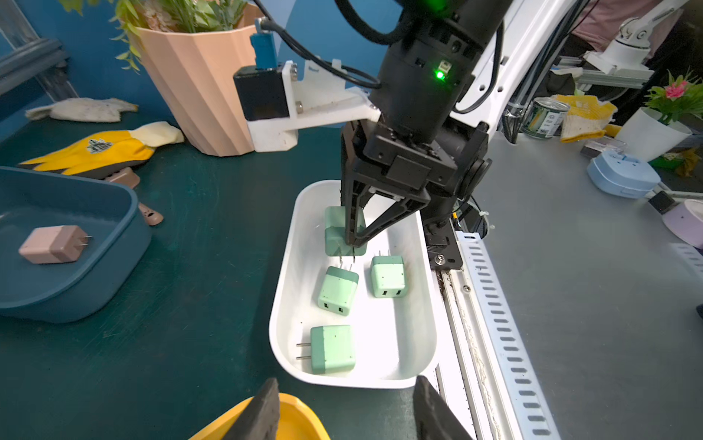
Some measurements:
What's the front-to-back distance from the spot at [132, 344] to the spot at [193, 110], relative to the camera, in cm? No need to be exact. approx. 13 centimetres
For my depth test, please say which of the spot at [365, 117] and the spot at [170, 303] is the farther object. the spot at [170, 303]
Looking at this photo, is the spot at [597, 426] farther from the camera than the spot at [99, 135]? no
What's the camera's distance to the spot at [301, 321], in cm? No need to be exact. approx. 28 centimetres
What is the distance between the spot at [193, 110] and the spot at [99, 135], measured point to point, in cm? No need to be exact. approx. 17 centimetres
Estimate how far the spot at [365, 117] lies from the spot at [301, 321] in the physical scene. I need it in cm. No need to be exact. approx. 21 centimetres
